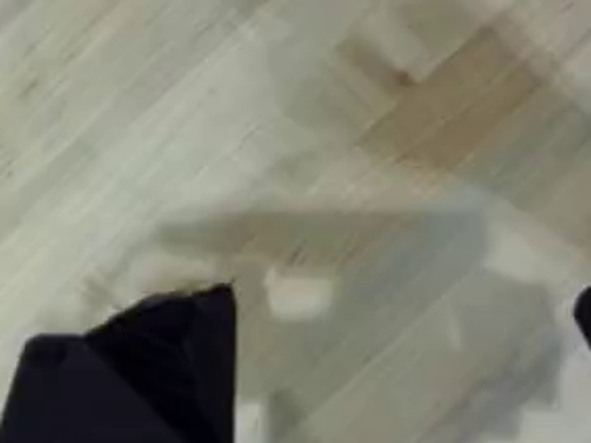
- Checking: how far is the point at (x=569, y=144) from my camera right now? In mm, please.
- 417 millimetres or so.
- Kindly provide the distance between the point at (x=254, y=406) and the point at (x=569, y=144). In mm, please.
- Best guess: 217 millimetres.
- How far does the point at (x=494, y=115) lie from the point of view of this shot? In mm, please.
- I'd estimate 418 millimetres.
- Based on this photo, what's the distance between the point at (x=105, y=42) and the point at (x=204, y=119)? In mm, please.
- It comes to 72 millimetres.
